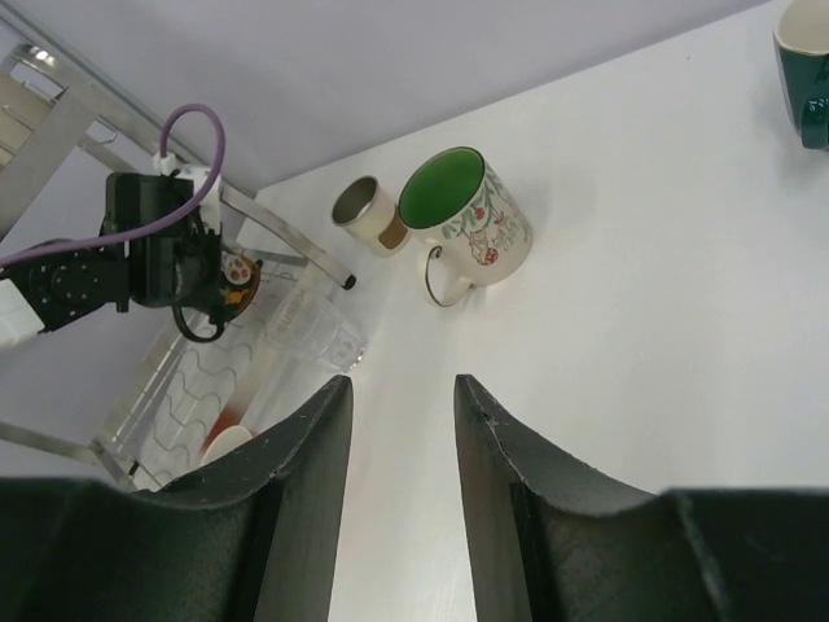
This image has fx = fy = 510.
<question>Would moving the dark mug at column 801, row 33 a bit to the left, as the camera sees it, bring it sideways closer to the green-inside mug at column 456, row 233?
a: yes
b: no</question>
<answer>a: yes</answer>
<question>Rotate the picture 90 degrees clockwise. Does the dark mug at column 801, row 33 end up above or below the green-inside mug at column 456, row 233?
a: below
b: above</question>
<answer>a: below</answer>
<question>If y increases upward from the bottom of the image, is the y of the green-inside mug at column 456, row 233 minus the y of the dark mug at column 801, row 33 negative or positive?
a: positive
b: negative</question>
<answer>b: negative</answer>
